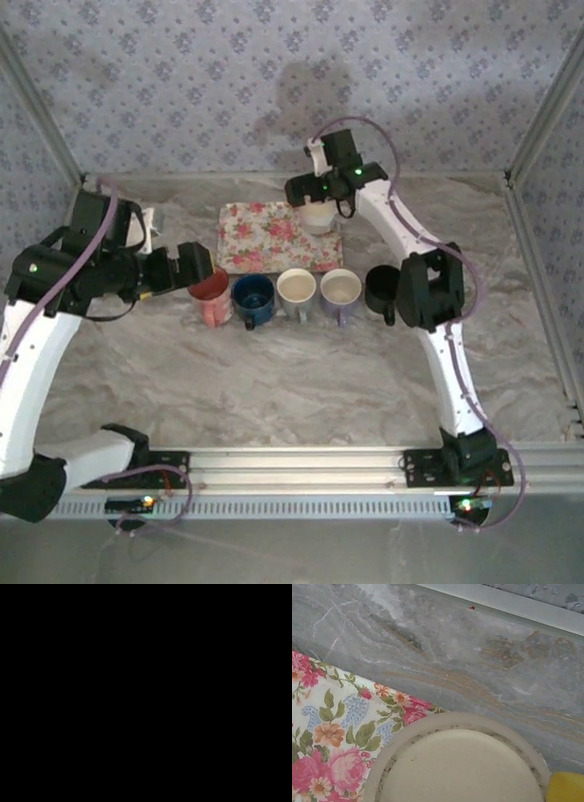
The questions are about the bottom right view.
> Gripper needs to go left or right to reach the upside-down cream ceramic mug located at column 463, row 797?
Right, as far as I can tell.
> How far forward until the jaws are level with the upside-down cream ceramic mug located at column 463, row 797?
9 mm from the fingertips.
